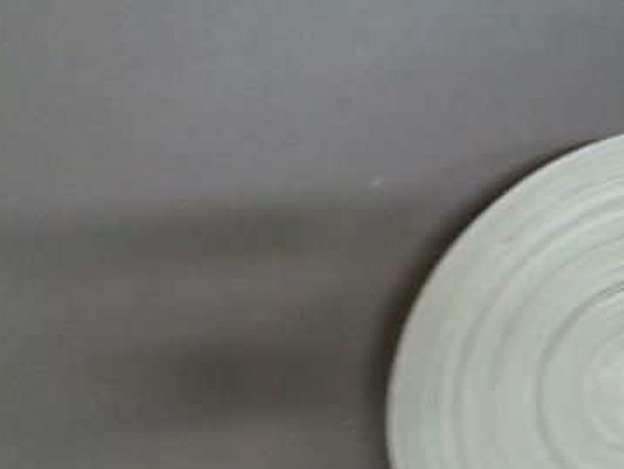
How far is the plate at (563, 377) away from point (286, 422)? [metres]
0.156 metres.
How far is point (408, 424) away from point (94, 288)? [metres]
0.180 metres.
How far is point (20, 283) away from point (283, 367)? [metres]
0.149 metres.
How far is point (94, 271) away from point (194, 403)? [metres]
0.091 metres.
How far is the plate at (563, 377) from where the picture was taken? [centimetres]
37.2 centimetres.
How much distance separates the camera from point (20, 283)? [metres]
0.358 metres.
